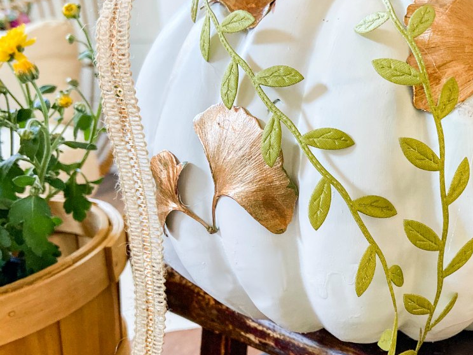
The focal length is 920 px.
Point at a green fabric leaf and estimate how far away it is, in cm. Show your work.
Pixel: (320, 203)
Opposite edges: (315, 228), (325, 178)
Span in pixels = √((325 − 315)² + (228 − 178)²) = 51 px
True span ≈ 2.9 cm
Depth = focal length × true span ÷ span in pixels = 920 × 2.9 ÷ 51 = 52.3 cm
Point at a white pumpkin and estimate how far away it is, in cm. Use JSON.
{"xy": [345, 93], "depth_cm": 53.7}
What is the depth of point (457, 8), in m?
0.542
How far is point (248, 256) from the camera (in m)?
0.581
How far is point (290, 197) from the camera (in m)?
0.555
